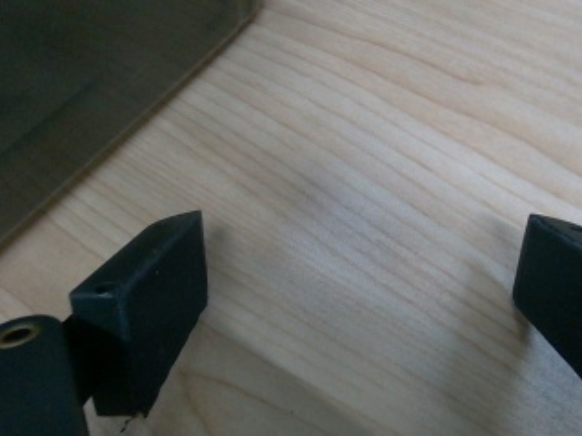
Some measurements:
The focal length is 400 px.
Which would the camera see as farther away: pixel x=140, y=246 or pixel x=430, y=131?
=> pixel x=430, y=131
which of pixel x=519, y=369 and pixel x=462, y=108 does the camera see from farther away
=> pixel x=462, y=108
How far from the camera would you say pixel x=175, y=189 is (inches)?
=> about 4.7 in
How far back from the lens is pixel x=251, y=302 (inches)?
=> about 4.0 in
